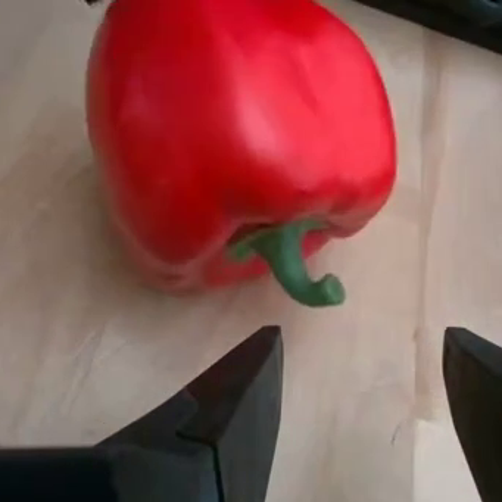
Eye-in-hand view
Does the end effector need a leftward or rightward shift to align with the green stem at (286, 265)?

left

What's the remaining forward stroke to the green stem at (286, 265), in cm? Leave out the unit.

1.0

